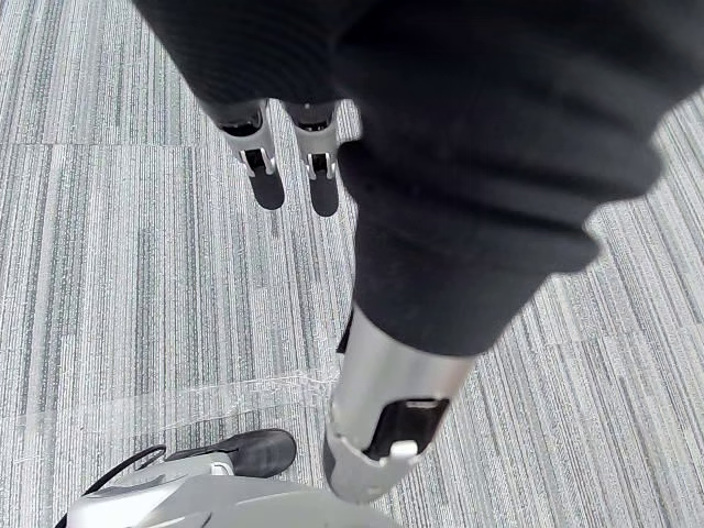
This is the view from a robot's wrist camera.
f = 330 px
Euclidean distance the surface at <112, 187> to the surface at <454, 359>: 71.9 cm
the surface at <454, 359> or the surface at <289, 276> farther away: the surface at <289, 276>
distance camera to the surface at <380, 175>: 5.2 cm
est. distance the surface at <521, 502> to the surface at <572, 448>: 15.1 cm
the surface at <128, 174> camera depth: 60.4 cm
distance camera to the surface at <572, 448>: 64.9 cm
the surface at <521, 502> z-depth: 59.3 cm
